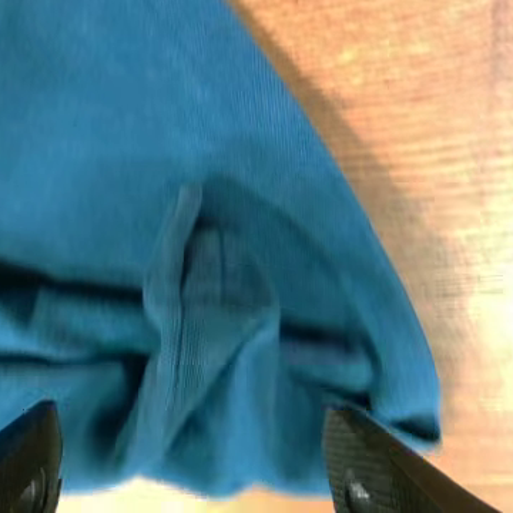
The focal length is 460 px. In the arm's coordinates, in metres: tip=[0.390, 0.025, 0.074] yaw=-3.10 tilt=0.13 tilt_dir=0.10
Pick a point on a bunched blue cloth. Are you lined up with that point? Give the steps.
Bunched blue cloth: pixel (180, 287)
Going straight down, the gripper lands at: (231, 263)
Offset right in the picture: about -0.017 m
Offset up in the picture: about -0.009 m
Picture right, in the arm's axes = (cos(yaw), sin(yaw)) = (cos(-3.10), sin(-3.10)) = (-0.999, -0.042)
Picture up, in the arm's axes = (-sin(yaw), cos(yaw)) = (0.042, -0.999)
Move = offset right * picture right + offset up * picture up = -0.017 * (-0.999, -0.042) + (-0.009) * (0.042, -0.999) = (0.017, 0.010) m
Target = tip + move = (0.390, 0.025) + (0.017, 0.010) = (0.407, 0.035) m
Length of the move = sqrt(0.017^2 + 0.010^2) = 0.01972 m
Lined up (within 0.02 m)? 0.01972 < 0.02, so yes
